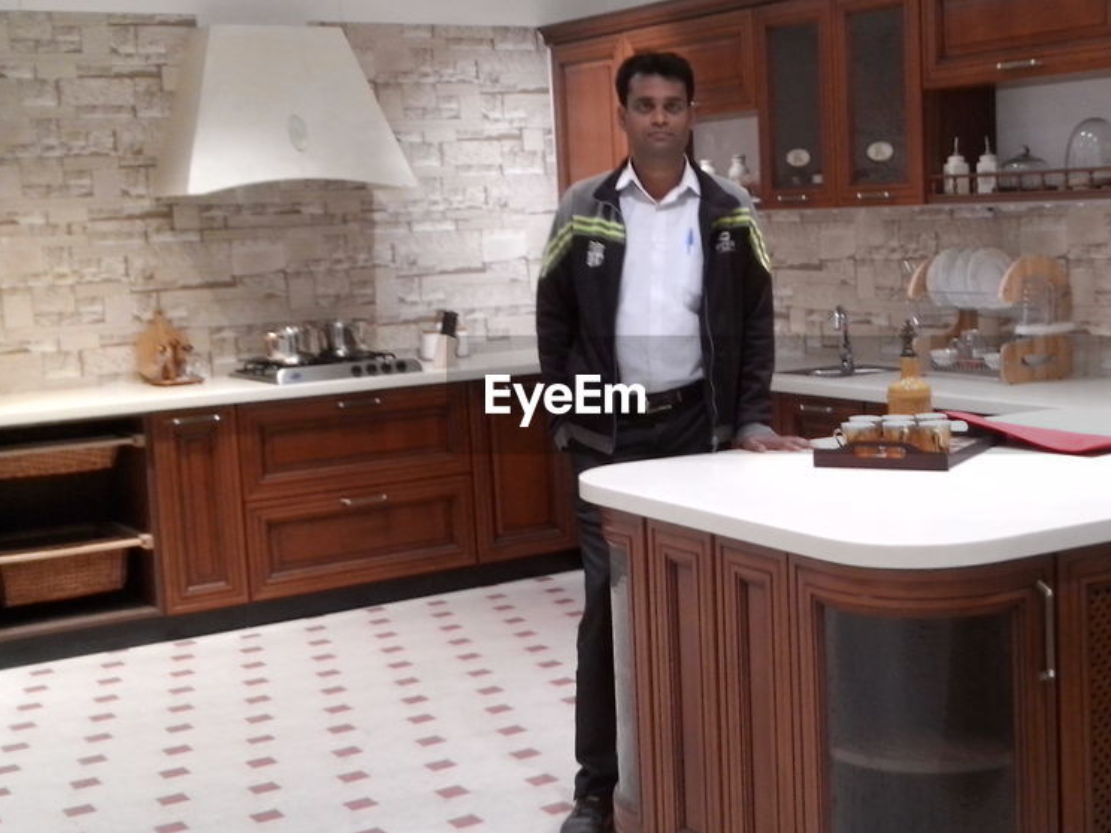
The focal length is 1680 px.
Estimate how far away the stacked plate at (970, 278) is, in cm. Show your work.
Edges: (927, 265), (1012, 265)
True span ≈ 27.8 cm
Span in pixels = 1012 - 927 = 85 px
Distance from the camera = focal length × true span / span in pixels = 1680 × 27.8 / 85 = 549.5 cm
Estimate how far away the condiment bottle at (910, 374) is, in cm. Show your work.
Edges: (908, 320), (915, 415)
True span ≈ 20.3 cm
Span in pixels = √((915 - 908)² + (415 - 320)²) = 95 px
Distance from the camera = focal length × true span / span in pixels = 1680 × 20.3 / 95 = 359.0 cm
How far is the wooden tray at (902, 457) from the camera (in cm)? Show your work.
Edges: (813, 460), (992, 446)
True span ≈ 36.5 cm
Span in pixels = √((992 - 813)² + (460 - 446)²) = 180 px
Distance from the camera = focal length × true span / span in pixels = 1680 × 36.5 / 180 = 340.7 cm
